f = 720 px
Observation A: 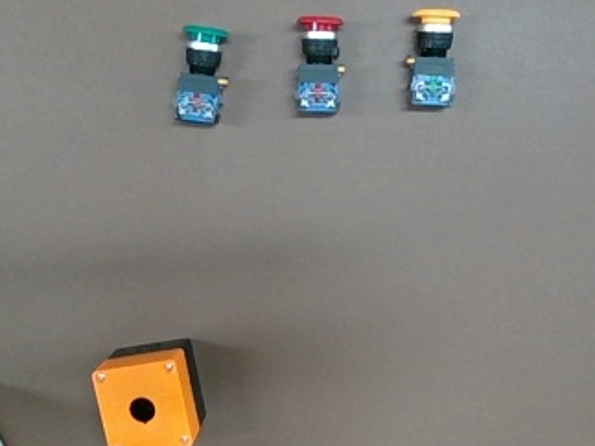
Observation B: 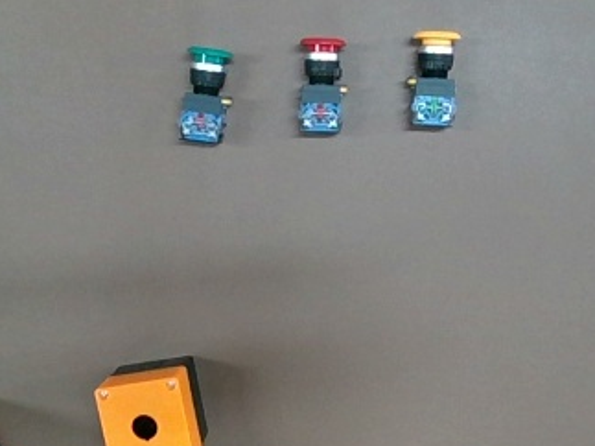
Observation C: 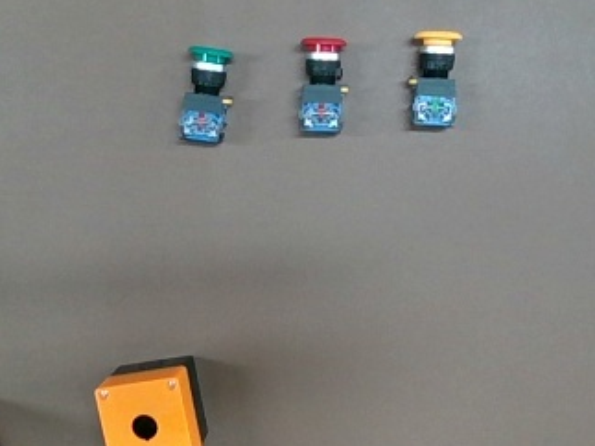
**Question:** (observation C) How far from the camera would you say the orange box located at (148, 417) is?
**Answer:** It's about 605 millimetres away.

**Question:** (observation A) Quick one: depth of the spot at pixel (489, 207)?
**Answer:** 614 millimetres or so.

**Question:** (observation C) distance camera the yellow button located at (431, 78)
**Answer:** It's about 590 millimetres away.

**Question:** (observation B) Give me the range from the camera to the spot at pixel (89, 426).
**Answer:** The depth is 664 millimetres.

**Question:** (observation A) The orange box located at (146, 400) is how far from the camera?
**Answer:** 603 millimetres.

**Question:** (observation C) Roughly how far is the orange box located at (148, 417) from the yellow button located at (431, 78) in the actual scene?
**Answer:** ~371 millimetres

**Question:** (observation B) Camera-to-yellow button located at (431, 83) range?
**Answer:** Estimated at 584 millimetres.

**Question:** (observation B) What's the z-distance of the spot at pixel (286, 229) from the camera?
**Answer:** 631 millimetres.

